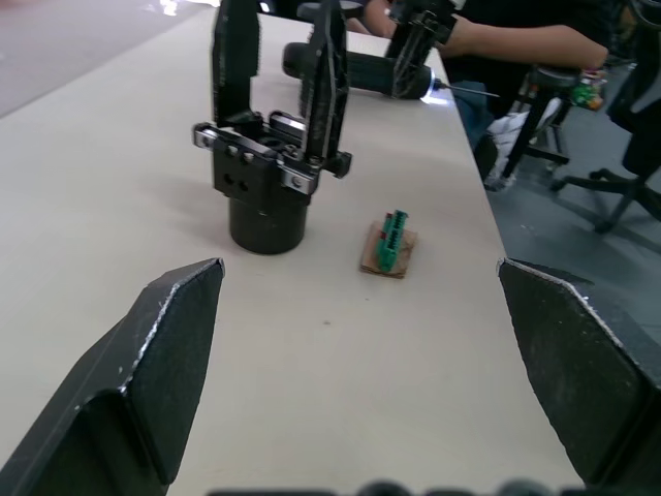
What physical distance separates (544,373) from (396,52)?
0.447 metres

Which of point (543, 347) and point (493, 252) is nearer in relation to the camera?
point (543, 347)

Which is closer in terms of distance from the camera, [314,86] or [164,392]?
[164,392]

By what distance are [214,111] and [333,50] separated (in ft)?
0.240

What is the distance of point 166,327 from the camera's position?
6.9 cm

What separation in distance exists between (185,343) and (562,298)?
0.070 m

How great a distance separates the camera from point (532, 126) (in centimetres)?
91.8

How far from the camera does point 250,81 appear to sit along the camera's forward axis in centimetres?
21.8

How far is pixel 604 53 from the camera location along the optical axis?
0.842m

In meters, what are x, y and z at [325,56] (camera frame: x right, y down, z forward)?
(-0.002, -0.081, 0.174)

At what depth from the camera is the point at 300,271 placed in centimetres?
23.2

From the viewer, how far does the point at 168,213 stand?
0.819ft

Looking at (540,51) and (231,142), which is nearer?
(231,142)

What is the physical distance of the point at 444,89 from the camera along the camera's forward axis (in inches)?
20.97

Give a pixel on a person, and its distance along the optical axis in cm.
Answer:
[515,40], 82.4 cm

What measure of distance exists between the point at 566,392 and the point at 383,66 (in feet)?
1.452

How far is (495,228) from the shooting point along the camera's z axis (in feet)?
0.960

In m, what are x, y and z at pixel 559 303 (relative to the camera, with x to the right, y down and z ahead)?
(0.043, 0.011, 0.076)
